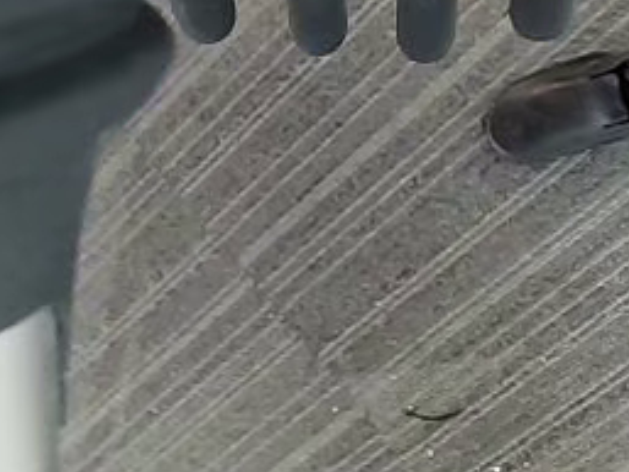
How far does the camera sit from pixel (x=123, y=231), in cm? It's roughly 72.5 centimetres from the lens.
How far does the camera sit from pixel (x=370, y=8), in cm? It's roughly 59.7 centimetres from the lens.
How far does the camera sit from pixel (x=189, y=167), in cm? It's roughly 68.5 centimetres from the lens.
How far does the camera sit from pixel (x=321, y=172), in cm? It's roughly 64.9 centimetres from the lens.
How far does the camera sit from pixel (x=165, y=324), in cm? It's roughly 73.8 centimetres from the lens.
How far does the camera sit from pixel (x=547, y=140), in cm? It's roughly 56.0 centimetres from the lens.
